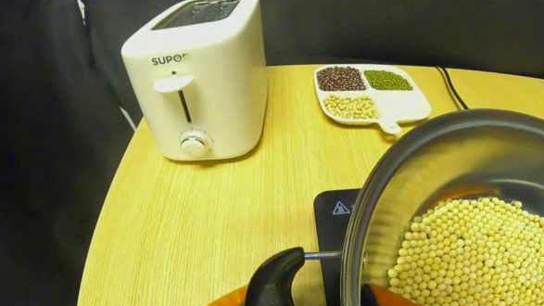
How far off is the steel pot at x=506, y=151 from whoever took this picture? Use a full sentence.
The z-distance from the camera to the steel pot at x=506, y=151 is 16.8 cm.
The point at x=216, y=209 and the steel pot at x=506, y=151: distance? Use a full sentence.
Measured point to point, the point at x=216, y=209 and the steel pot at x=506, y=151 are 25.8 cm apart.
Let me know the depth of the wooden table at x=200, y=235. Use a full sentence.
Seen from the camera, the wooden table at x=200, y=235 lies at a depth of 25.6 cm.
